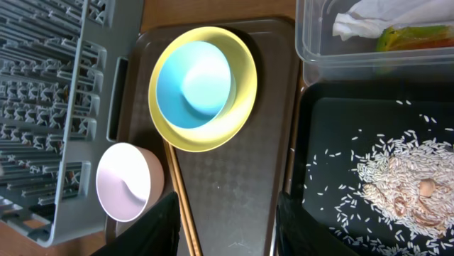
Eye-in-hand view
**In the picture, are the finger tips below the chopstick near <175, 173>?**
yes

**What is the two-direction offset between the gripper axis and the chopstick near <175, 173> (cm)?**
8.0 centimeters left, 14.8 centimeters down

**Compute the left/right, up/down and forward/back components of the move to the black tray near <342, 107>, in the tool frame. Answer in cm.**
13.9 centimeters right, 2.1 centimeters down, 18.6 centimeters forward

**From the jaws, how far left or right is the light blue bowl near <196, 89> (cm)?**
4.6 centimeters left

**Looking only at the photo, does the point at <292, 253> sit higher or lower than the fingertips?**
lower

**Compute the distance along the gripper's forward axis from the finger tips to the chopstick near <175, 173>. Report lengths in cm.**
22.9 centimeters

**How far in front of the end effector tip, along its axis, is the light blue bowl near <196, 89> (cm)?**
27.5 centimeters

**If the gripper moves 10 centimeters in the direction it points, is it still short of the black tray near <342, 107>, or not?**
yes

